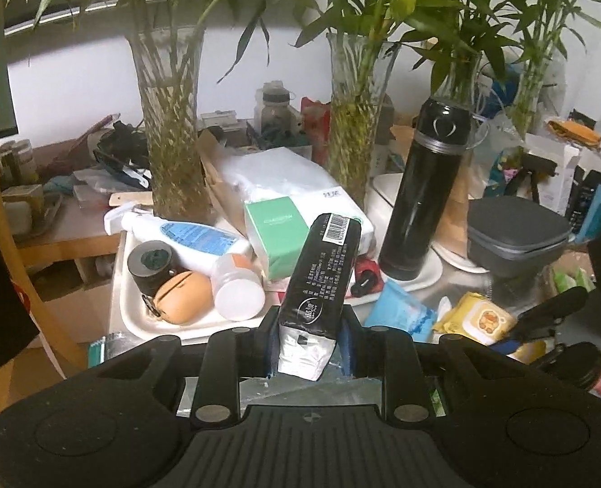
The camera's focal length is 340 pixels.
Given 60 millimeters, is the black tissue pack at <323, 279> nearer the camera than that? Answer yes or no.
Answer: no
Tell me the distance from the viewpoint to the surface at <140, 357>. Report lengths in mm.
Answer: about 82 millimeters
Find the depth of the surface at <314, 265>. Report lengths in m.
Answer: about 0.145 meters
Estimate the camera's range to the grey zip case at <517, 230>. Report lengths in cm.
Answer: about 42.6 centimeters
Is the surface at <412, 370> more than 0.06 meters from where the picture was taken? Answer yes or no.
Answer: yes
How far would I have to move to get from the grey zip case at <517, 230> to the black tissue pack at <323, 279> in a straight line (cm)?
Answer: about 42.6 centimeters
